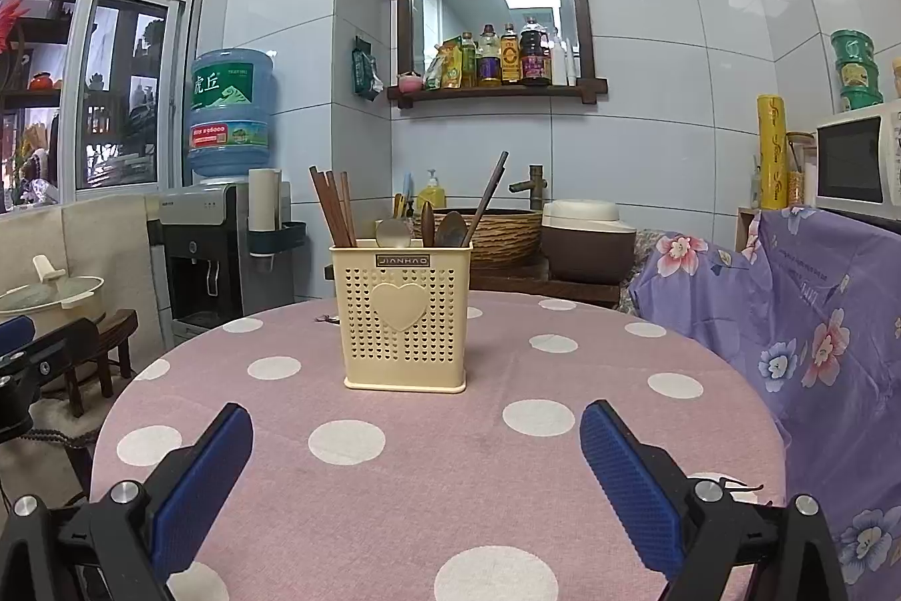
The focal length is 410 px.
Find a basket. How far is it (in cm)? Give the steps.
Pixel: (402, 301)
Opposite edges: (338, 313), (466, 318)
Size in the image = √((466 - 338)² + (318 - 313)²) = 128 px
Real size ≈ 13.1 cm
Distance = focal length × real size / size in the image = 410 × 13.1 / 128 = 42.0 cm
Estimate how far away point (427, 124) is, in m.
1.42
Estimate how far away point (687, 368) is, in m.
0.44
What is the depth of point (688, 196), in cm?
113.7
